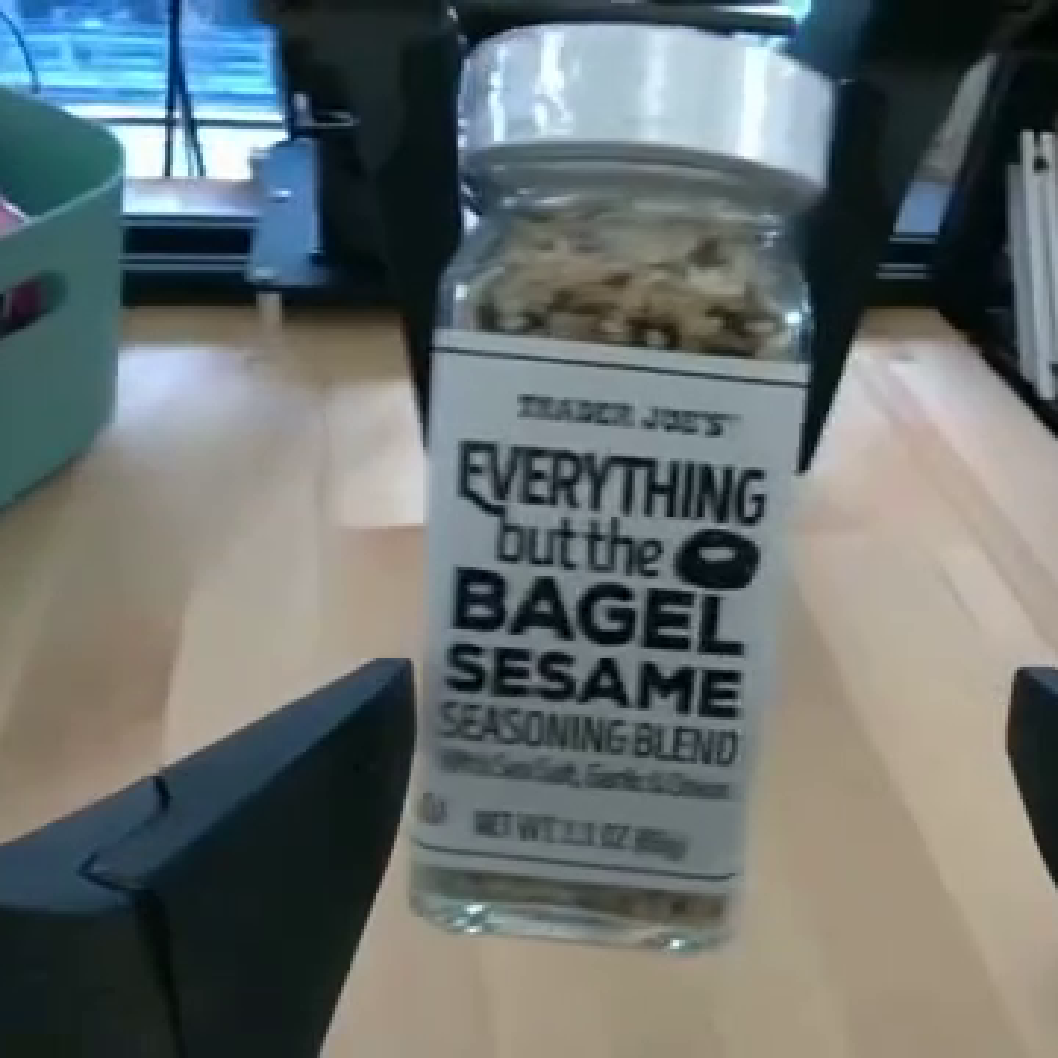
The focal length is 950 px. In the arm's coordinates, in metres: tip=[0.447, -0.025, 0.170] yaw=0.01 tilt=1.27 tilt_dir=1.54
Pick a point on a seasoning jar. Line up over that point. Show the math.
Seasoning jar: pixel (621, 342)
Where the gripper would land: (688, 784)
Gap right in the image ≈ -0.014 m
Gap up in the image ≈ 0.024 m
Image right, in the arm's axes = (cos(yaw), sin(yaw)) = (cos(0.01), sin(0.01)) = (1.000, 0.010)
Image up, in the arm's axes = (-sin(yaw), cos(yaw)) = (-0.010, 1.000)
Move = gap right × image right + gap up × image up = -0.014 × (1.000, 0.010) + 0.024 × (-0.010, 1.000) = (-0.014, 0.024) m
Target = tip + move = (0.447, -0.025) + (-0.014, 0.024) = (0.433, -0.001) m
Length of the move = √((-0.014)² + 0.024²) = 0.028 m
Lined up before the move (within 0.02 m)? 0.028 ≥ 0.02, so no
